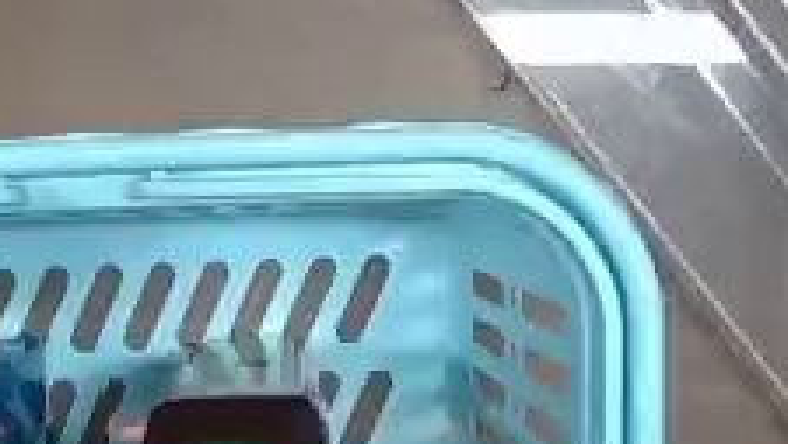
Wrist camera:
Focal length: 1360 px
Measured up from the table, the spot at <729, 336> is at 0.000 m.
